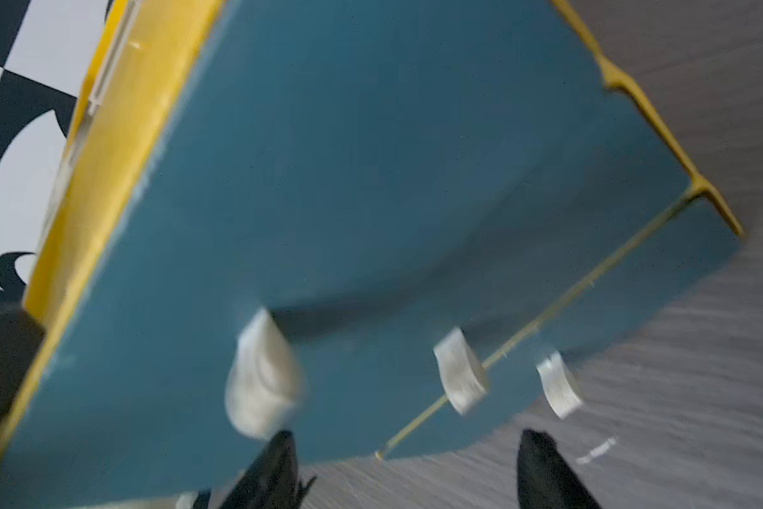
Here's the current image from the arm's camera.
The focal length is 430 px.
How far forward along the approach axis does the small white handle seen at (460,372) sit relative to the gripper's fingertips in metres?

roughly 0.041 m

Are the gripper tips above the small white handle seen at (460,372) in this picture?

no

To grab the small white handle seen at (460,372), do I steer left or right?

right

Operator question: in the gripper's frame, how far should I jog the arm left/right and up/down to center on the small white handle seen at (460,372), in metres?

right: 0.012 m and down: 0.021 m

